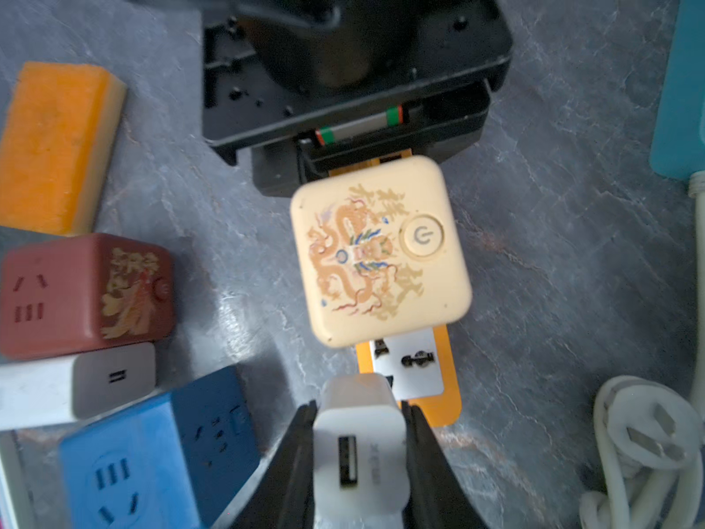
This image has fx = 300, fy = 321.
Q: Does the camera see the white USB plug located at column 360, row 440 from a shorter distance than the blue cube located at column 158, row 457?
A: yes
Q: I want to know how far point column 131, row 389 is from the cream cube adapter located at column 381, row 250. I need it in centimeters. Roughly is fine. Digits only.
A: 18
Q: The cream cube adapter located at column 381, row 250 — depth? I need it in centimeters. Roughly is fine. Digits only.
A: 10
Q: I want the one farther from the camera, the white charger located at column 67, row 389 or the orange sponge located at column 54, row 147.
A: orange sponge
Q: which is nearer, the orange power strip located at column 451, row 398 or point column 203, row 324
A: orange power strip located at column 451, row 398
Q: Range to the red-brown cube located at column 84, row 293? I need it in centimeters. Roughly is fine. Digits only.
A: 15
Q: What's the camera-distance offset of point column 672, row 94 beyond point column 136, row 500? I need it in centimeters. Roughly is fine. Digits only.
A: 4
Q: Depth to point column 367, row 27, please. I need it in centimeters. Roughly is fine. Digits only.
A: 7
